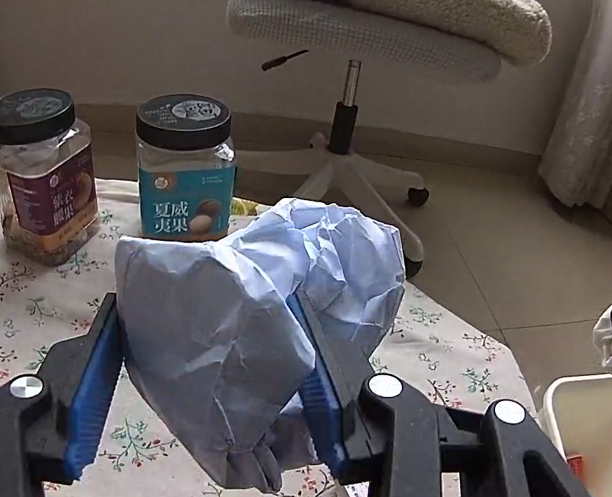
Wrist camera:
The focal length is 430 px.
- Work out how far point (571, 196) is from the camera's viewpoint. (in inches)
- I'd estimate 51.6 inches.
- Tell me how far into the scene point (29, 369) sits, measured from the camera. (in inches)
- 12.0 inches or so.
- Tell me the distance between the camera and point (184, 390). (in inches)
- Somewhere near 3.7 inches.
- Which is closer: point (88, 376), point (103, 248)?
- I'd say point (88, 376).
- Could you estimate how far point (131, 157) is from the camera in inches?
- That's 44.4 inches.
- In three-dimensional space, how far apart are point (103, 248) and point (131, 157) in inches?
- Best guess: 30.9 inches.
